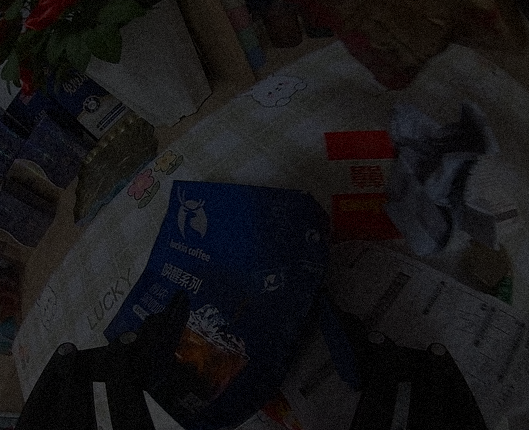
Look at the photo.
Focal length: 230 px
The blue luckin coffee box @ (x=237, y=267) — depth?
13.8 cm
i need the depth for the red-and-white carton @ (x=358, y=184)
15.0 cm
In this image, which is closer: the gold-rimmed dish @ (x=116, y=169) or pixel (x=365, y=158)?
pixel (x=365, y=158)
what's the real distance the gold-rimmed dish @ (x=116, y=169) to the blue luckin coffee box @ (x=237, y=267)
33.3 cm
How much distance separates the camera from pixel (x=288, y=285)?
11.8 cm
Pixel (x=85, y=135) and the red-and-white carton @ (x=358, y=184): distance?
56.2 cm
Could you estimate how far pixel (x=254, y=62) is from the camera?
33.9 cm
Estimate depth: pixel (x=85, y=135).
39.9 cm
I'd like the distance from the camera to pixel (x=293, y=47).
37.1 cm
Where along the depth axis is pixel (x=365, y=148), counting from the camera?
16.2 cm
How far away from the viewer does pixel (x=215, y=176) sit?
22.0 cm
